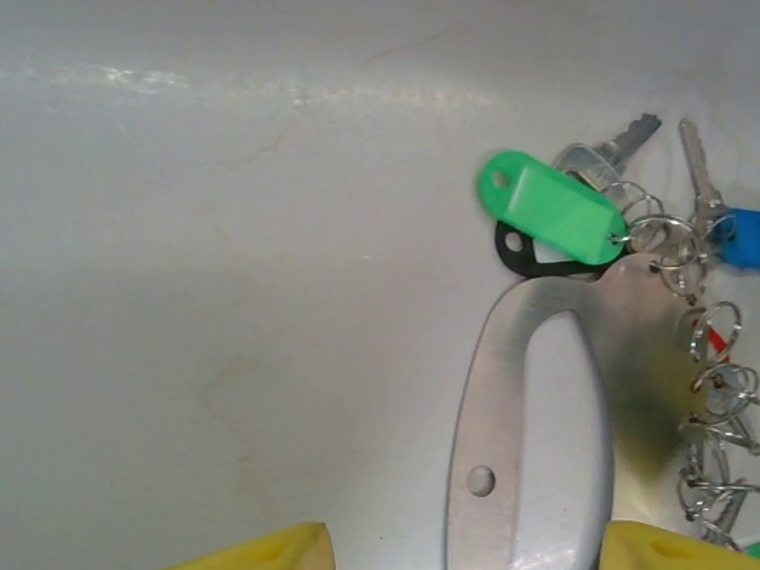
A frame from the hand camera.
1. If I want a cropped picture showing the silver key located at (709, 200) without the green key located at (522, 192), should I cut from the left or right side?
left
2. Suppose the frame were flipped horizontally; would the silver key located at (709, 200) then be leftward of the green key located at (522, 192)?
yes
